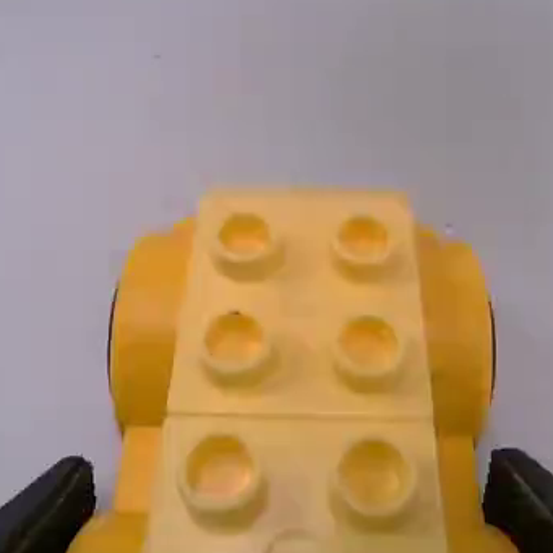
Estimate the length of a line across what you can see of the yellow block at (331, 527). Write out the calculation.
Real size ≈ 3.1 cm
Edge pixels: (150, 527), (443, 527)
Apparent size = 443 - 150 = 293 px
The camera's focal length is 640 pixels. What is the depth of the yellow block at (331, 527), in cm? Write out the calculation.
Depth = focal length * real size / apparent size = 640 * 3.1 / 293 = 6.8 cm
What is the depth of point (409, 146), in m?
0.16
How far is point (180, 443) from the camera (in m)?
0.07
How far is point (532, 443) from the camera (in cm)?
11.7
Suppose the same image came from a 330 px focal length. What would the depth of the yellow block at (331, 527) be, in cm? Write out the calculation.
Depth = focal length * real size / apparent size = 330 * 3.1 / 293 = 3.5 cm
